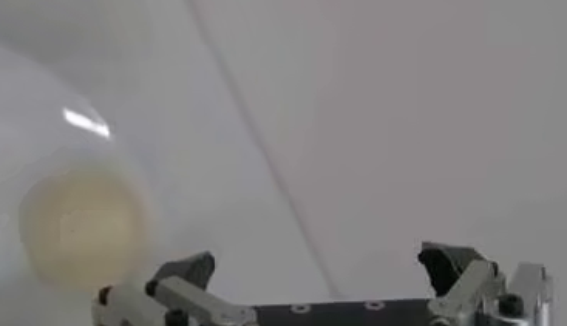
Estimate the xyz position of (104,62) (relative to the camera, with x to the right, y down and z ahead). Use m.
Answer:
(-0.165, -0.093, 0.469)

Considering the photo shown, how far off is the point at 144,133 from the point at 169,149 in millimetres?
29

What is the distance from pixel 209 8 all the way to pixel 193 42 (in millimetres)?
48

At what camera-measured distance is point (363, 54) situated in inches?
21.46

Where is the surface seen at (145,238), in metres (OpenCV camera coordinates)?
(-0.109, 0.060, 0.410)

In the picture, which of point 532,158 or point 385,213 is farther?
point 385,213

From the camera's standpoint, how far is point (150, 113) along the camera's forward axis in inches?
19.40

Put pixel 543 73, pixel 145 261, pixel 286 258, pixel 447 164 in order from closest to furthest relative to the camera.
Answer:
1. pixel 145 261
2. pixel 543 73
3. pixel 447 164
4. pixel 286 258

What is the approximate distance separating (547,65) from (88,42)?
16.77 inches

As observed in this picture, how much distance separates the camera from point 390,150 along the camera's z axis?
0.557 meters

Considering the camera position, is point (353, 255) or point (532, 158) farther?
point (353, 255)

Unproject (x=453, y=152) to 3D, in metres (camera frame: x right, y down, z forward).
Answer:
(0.177, -0.011, 0.525)

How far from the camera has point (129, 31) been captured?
1.711ft

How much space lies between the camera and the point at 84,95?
43.3 cm

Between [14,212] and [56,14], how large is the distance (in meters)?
0.201

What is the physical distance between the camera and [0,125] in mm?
343

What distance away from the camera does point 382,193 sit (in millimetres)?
573

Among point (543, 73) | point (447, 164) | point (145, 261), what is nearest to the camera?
point (145, 261)

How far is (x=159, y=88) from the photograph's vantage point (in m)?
0.522

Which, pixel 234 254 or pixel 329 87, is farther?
pixel 329 87

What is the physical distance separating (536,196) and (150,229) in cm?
36.7

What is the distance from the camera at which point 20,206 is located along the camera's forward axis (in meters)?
0.336

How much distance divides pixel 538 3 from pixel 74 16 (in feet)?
1.401
